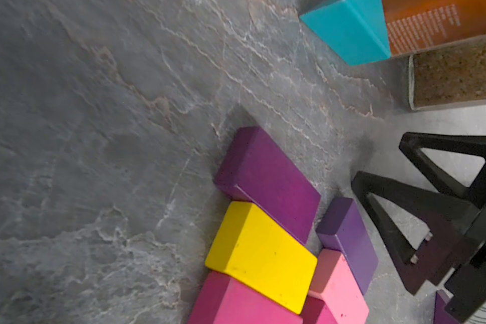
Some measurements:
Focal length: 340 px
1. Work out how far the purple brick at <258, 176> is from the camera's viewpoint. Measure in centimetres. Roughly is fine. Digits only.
15
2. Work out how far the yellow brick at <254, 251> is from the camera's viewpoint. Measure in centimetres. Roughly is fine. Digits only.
15
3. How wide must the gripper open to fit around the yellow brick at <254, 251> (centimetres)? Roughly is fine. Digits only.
3
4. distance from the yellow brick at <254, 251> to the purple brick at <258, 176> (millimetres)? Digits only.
31
